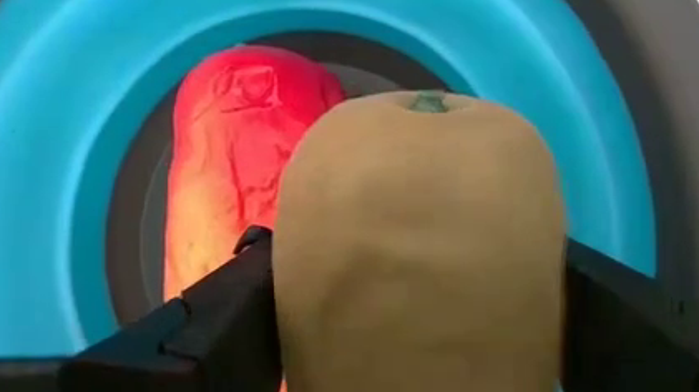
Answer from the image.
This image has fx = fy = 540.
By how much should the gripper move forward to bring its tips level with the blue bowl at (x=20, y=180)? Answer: The along-axis distance from the fingertips to the blue bowl at (x=20, y=180) works out to 49 mm.
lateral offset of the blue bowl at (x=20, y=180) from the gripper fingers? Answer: The lateral offset of the blue bowl at (x=20, y=180) from the gripper fingertips is 110 mm left.
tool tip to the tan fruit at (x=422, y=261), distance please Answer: The straight-line distance between the gripper tips and the tan fruit at (x=422, y=261) is 39 mm.
